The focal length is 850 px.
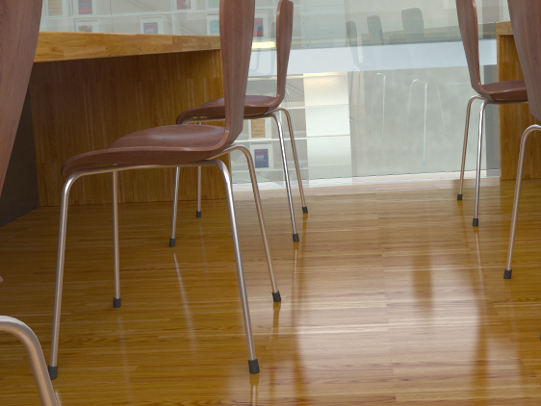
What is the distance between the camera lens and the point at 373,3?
319 centimetres

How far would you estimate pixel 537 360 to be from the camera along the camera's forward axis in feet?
4.85

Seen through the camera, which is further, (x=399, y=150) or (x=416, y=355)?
(x=399, y=150)

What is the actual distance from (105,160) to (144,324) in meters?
0.45

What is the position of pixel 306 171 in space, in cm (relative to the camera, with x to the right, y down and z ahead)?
(14, -12, 331)

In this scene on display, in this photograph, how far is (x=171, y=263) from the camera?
91.2 inches

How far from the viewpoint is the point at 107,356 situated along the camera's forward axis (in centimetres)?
165

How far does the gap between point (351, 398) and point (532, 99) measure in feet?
2.43

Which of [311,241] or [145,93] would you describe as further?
[145,93]

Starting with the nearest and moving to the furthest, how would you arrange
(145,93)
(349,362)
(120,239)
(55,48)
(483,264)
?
(55,48)
(349,362)
(483,264)
(120,239)
(145,93)

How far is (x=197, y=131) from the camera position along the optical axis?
1.83m

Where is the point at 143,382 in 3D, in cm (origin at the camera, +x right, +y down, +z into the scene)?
(-22, 31, 151)

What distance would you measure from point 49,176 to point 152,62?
0.59 m

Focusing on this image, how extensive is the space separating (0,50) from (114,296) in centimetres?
139

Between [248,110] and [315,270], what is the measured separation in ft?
1.83

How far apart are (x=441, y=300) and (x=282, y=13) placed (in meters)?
0.98

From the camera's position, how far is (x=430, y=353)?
154cm

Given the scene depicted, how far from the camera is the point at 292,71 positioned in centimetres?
325

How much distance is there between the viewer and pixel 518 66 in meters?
3.16

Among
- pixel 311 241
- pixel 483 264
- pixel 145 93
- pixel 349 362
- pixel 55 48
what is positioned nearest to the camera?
pixel 55 48

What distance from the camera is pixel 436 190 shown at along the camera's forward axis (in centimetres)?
313

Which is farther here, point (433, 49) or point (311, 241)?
point (433, 49)

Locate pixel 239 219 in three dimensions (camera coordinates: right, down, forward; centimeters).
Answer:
(-10, 5, 282)
